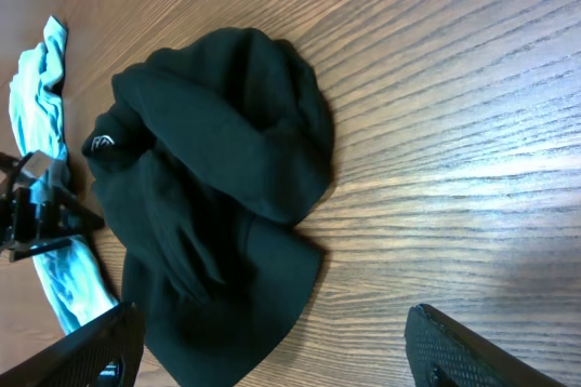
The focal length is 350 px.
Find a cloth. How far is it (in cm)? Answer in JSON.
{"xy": [208, 145], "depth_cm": 21.9}
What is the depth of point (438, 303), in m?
0.202
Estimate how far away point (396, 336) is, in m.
0.219
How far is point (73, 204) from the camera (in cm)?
44.4
